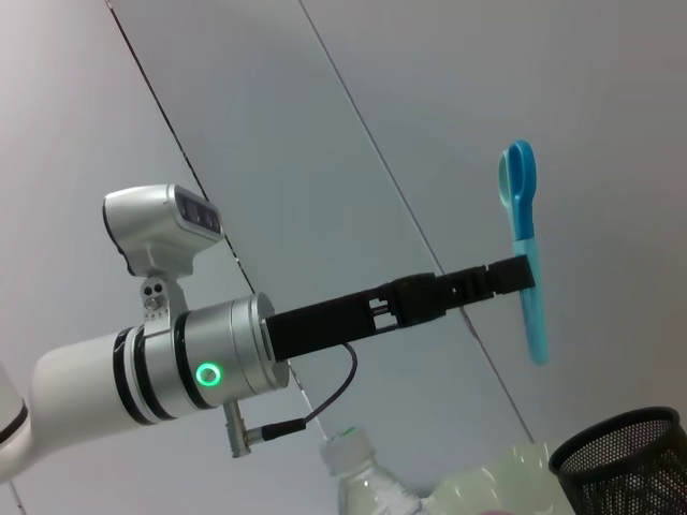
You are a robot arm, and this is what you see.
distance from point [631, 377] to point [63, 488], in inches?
Around 26.7 inches
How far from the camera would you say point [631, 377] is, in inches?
Around 22.7 inches
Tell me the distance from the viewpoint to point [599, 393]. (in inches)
Around 23.9 inches
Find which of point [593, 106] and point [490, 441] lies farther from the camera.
Point [490, 441]
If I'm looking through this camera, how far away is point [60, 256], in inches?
Around 35.4 inches
